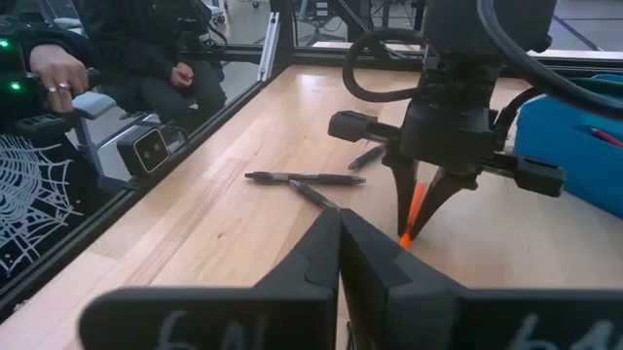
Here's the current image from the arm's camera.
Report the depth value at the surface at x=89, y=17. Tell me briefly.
Roughly 53 in from the viewpoint.
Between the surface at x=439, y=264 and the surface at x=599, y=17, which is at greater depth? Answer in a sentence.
That's the surface at x=599, y=17.
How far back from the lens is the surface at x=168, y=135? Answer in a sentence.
Its depth is about 16 in.
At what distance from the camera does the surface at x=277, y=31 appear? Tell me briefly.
Roughly 26 in.
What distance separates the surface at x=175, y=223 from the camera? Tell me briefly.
Approximately 13 in.
